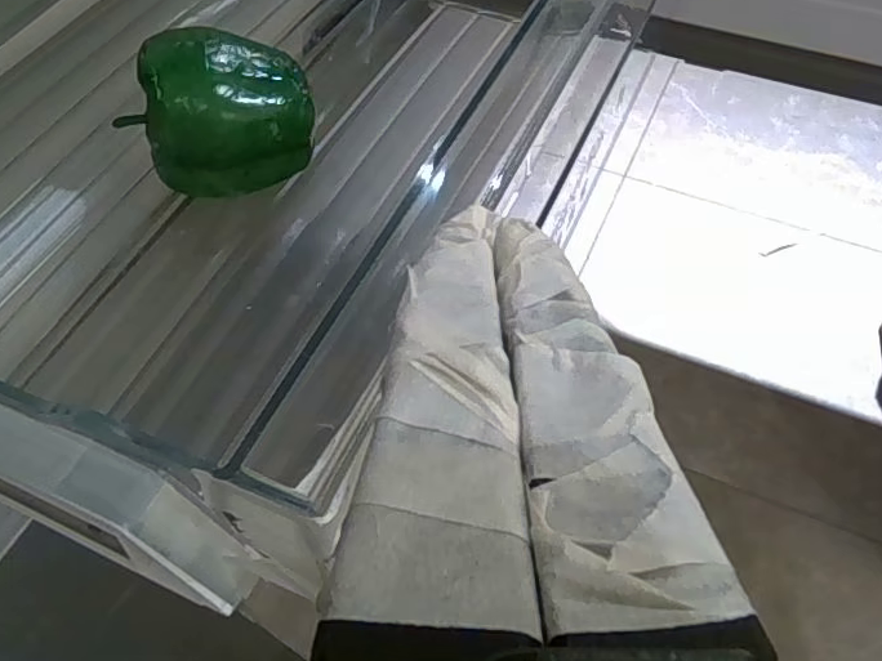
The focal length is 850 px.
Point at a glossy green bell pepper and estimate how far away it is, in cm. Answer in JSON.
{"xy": [226, 112], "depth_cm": 39.1}
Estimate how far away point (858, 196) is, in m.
1.661
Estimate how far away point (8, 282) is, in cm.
41.3
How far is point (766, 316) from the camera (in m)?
1.468
